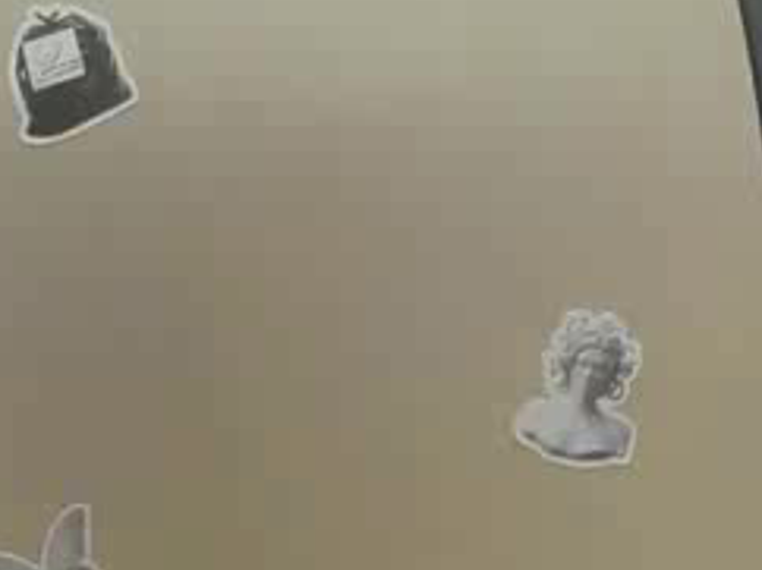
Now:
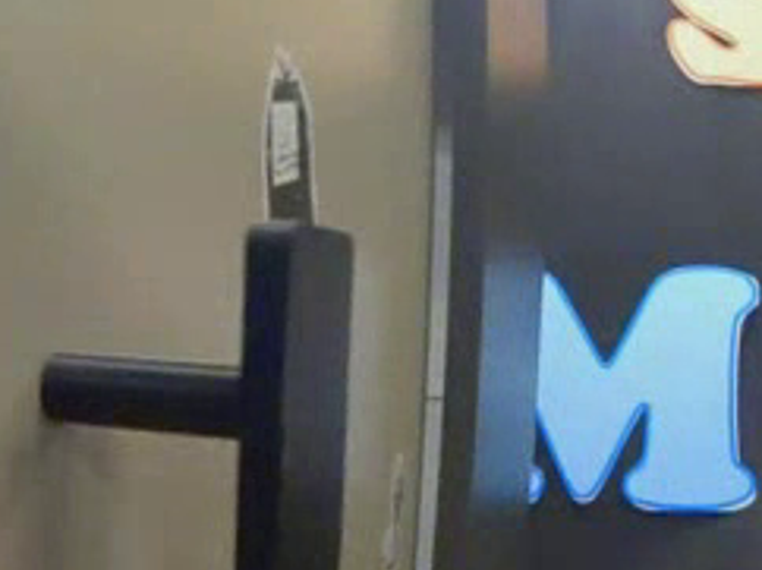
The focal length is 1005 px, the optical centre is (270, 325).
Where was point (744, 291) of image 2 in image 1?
hidden
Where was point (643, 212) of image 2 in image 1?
hidden
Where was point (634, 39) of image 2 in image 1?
out of view
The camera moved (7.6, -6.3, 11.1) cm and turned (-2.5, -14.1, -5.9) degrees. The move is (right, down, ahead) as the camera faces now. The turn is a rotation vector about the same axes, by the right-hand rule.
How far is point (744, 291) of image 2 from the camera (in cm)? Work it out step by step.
Same point in image 1: hidden, so can't triangulate
Estimated depth ≈ 95.7 cm
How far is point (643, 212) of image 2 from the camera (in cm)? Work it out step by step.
Same point in image 1: hidden, so can't triangulate
Estimated depth ≈ 101.9 cm
